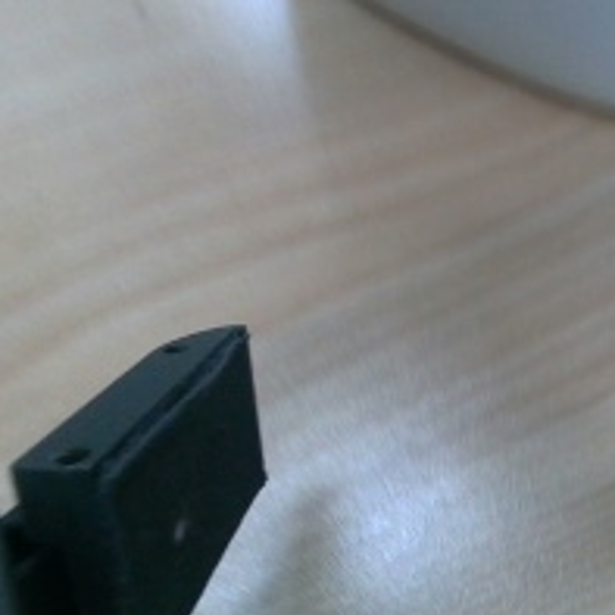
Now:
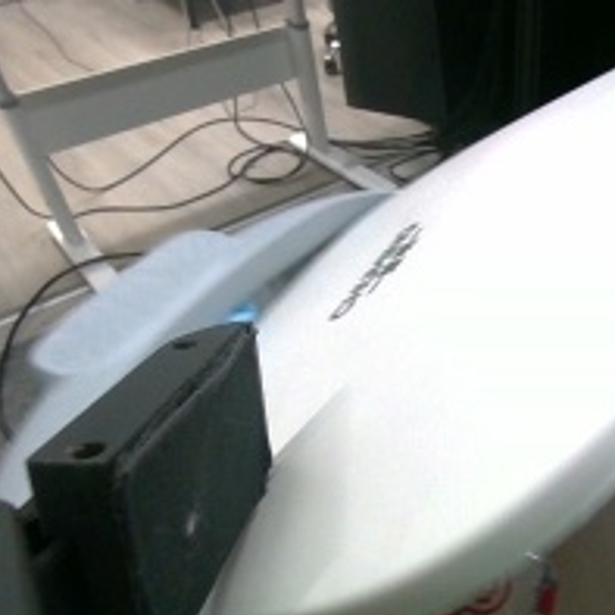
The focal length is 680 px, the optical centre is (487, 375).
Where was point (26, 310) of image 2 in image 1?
out of view
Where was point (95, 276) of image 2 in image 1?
out of view
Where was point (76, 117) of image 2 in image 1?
out of view
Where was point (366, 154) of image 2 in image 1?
out of view
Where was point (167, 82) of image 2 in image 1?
out of view
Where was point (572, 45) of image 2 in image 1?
out of view
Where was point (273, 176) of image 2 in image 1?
out of view
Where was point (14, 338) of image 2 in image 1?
out of view
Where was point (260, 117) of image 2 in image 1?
out of view
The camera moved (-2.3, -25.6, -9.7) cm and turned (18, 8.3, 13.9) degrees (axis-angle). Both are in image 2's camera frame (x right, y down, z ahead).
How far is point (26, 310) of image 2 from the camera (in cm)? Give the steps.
In image 1: out of view, so can't triangulate
Depth by eye ≈ 151.0 cm
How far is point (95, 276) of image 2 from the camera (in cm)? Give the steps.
In image 1: out of view, so can't triangulate
Depth by eye ≈ 156.2 cm
